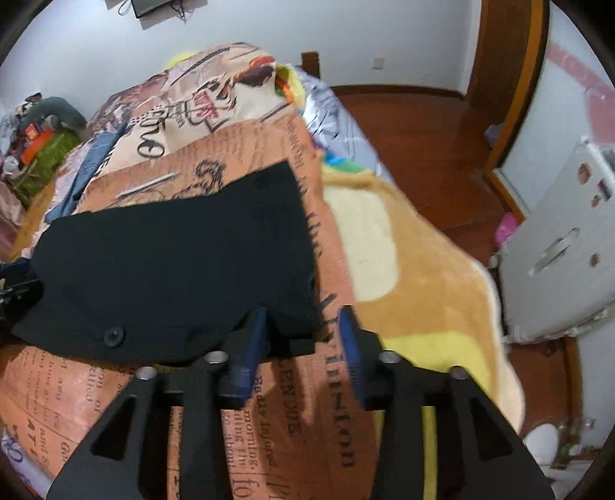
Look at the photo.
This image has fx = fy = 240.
**For this image, determine the depth of the point at (210, 171). [mm] Just the number.**
283

**Determine whether the point at (320, 286) or the point at (303, 172) is closer to the camera.**
point at (320, 286)

**Tell me the distance from the viewpoint to the point at (333, 426). [mm] Just the number.**
107

